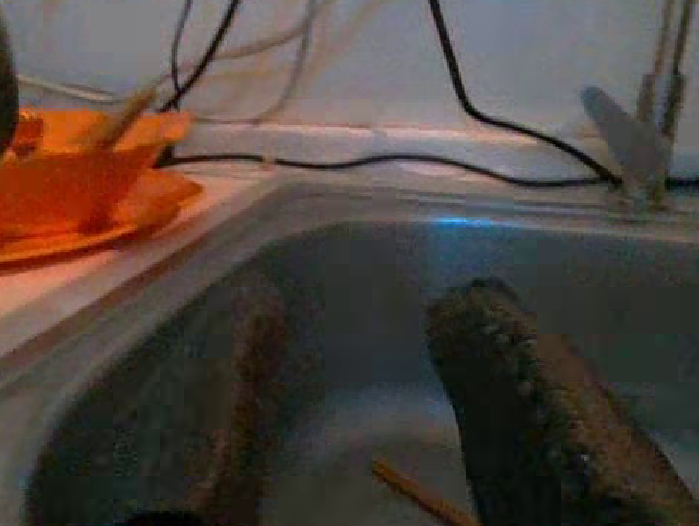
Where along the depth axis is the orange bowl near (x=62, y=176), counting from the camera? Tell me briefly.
Maybe 310 millimeters.
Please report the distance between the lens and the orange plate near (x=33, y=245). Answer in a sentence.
Its depth is about 334 millimeters.
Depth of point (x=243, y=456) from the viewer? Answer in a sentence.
It's roughly 63 millimeters from the lens.
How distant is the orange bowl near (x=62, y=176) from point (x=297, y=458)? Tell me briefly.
Around 236 millimeters, point to point.
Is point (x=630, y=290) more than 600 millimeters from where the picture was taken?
nope
